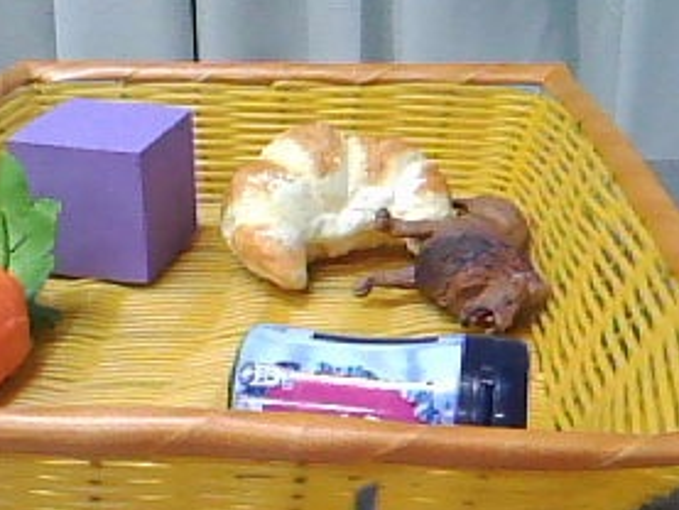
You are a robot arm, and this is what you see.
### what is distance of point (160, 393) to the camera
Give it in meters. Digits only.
0.41

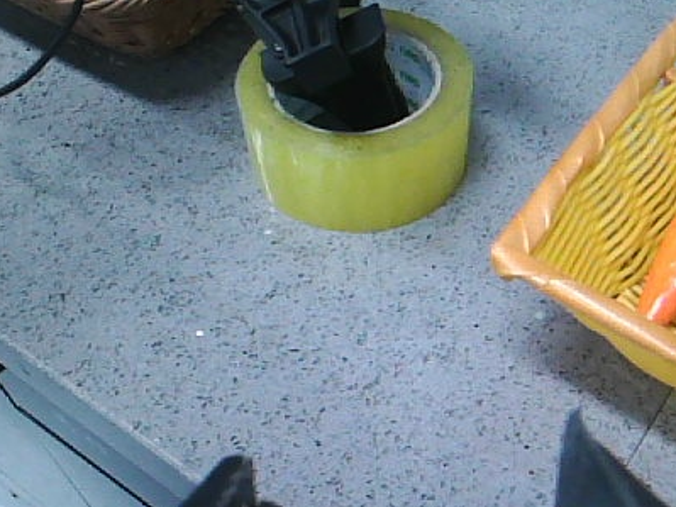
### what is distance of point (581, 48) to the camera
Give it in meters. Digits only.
0.48

